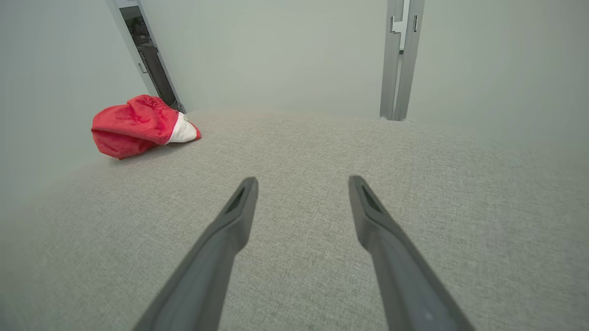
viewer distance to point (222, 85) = 95.5 cm.
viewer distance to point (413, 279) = 6.1 cm.
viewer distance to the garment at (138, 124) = 36.9 cm.
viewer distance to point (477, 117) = 57.1 cm.
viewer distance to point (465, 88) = 55.1 cm.
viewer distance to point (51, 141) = 66.4 cm.
